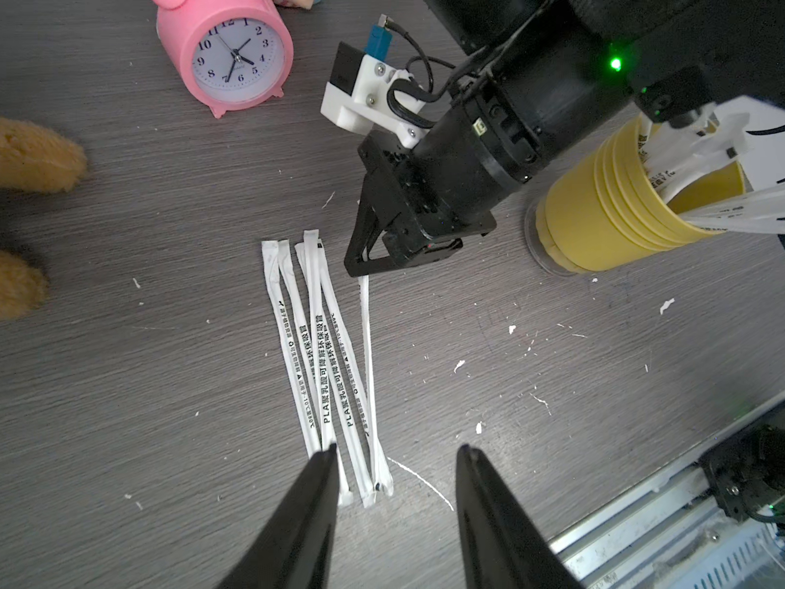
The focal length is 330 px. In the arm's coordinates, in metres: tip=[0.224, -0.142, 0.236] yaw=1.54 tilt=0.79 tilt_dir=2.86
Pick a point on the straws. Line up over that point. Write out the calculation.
Straws: pixel (325, 357)
Where the gripper would land: (334, 414)
Gap right in the picture ≈ -0.012 m
Gap up in the picture ≈ 0.049 m
Picture right, in the arm's axes = (cos(yaw), sin(yaw)) = (cos(1.54), sin(1.54)) = (0.031, 1.000)
Picture up, in the arm's axes = (-sin(yaw), cos(yaw)) = (-1.000, 0.031)
Move = gap right × picture right + gap up × picture up = -0.012 × (0.031, 1.000) + 0.049 × (-1.000, 0.031) = (-0.049, -0.010) m
Target = tip + move = (0.224, -0.142) + (-0.049, -0.010) = (0.175, -0.152) m
Length of the move = √((-0.049)² + (-0.010)²) = 0.050 m
Lined up already (within 0.02 m)? 0.050 ≥ 0.02, so no
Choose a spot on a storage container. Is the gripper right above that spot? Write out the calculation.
Storage container: pixel (594, 213)
Where the gripper would land: (334, 414)
Gap right in the picture ≈ 0.220 m
Gap up in the picture ≈ 0.165 m
Picture right, in the arm's axes = (cos(yaw), sin(yaw)) = (cos(1.54), sin(1.54)) = (0.031, 1.000)
Picture up, in the arm's axes = (-sin(yaw), cos(yaw)) = (-1.000, 0.031)
Move = gap right × picture right + gap up × picture up = 0.220 × (0.031, 1.000) + 0.165 × (-1.000, 0.031) = (-0.158, 0.225) m
Target = tip + move = (0.224, -0.142) + (-0.158, 0.225) = (0.066, 0.083) m
Length of the move = √((-0.158)² + 0.225²) = 0.275 m
Lined up (within 0.02 m)? 0.275 ≥ 0.02, so no
